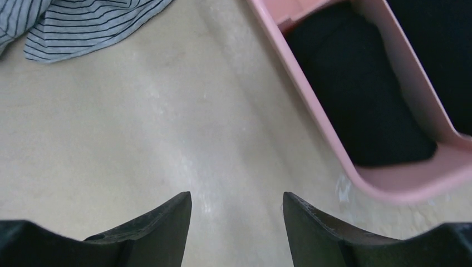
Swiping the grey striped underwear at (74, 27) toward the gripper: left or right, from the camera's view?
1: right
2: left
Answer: 1
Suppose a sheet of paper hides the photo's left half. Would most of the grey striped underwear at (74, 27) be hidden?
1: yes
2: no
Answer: 1
